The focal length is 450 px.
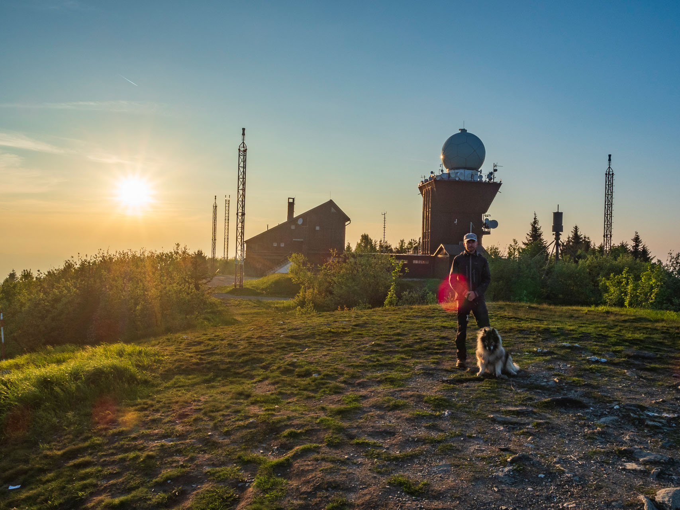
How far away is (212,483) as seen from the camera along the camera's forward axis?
455 centimetres

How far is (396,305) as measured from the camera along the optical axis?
22178 millimetres

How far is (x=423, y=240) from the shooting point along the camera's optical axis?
157 ft

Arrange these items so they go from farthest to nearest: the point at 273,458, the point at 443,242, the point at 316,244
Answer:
the point at 316,244 → the point at 443,242 → the point at 273,458

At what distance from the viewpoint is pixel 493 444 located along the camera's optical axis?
16.4 feet

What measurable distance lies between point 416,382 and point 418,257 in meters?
35.5

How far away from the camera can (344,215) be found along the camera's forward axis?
54.2 metres

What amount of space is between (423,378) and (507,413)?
1980 millimetres

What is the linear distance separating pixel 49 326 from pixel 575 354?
15.5 metres

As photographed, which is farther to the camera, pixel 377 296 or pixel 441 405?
pixel 377 296

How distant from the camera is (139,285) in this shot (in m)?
16.7

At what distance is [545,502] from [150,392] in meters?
6.49

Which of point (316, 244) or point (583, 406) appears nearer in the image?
point (583, 406)

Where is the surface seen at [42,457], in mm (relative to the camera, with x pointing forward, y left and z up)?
(5655, 3685, -2508)

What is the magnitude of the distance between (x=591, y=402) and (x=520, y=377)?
1435 mm

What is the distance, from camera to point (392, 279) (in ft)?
74.4

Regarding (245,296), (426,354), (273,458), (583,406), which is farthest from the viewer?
(245,296)

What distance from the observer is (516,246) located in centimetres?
3556

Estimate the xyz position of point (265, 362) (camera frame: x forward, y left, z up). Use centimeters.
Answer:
(949, 156, -225)

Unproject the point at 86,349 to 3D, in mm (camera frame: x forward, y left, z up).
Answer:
(12589, 7010, -2605)

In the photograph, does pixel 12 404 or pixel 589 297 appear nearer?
pixel 12 404

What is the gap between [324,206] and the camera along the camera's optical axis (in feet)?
175

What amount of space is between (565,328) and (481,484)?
9160mm
